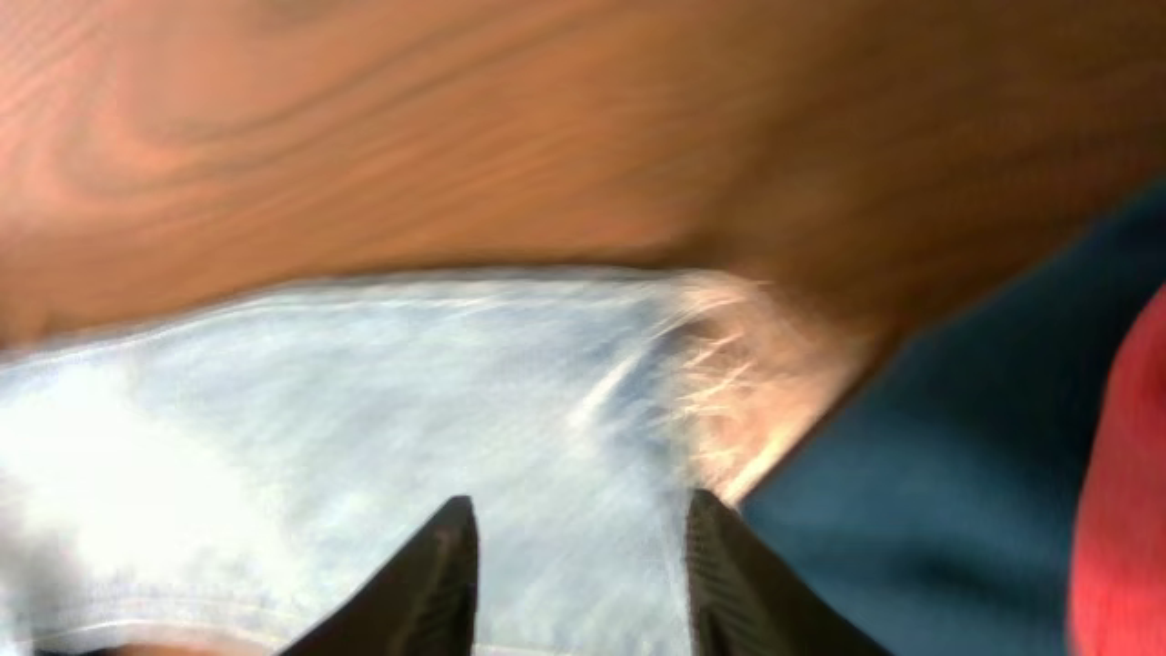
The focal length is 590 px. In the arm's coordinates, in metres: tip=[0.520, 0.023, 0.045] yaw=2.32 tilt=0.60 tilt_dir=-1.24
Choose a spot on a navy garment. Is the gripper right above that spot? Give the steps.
Navy garment: pixel (986, 420)
Where the gripper would land: (695, 440)
Gap right in the picture ≈ 0.054 m
Gap up in the picture ≈ 0.018 m
Picture right, in the arm's axes = (cos(yaw), sin(yaw)) = (cos(2.32), sin(2.32)) = (-0.681, 0.732)
Picture up, in the arm's axes = (-sin(yaw), cos(yaw)) = (-0.732, -0.681)
Move = gap right × picture right + gap up × picture up = 0.054 × (-0.681, 0.732) + 0.018 × (-0.732, -0.681) = (-0.050, 0.027) m
Target = tip + move = (0.520, 0.023) + (-0.050, 0.027) = (0.470, 0.050) m
Length of the move = √((-0.050)² + 0.027²) = 0.057 m
Lined up (within 0.02 m)? 0.057 ≥ 0.02, so no
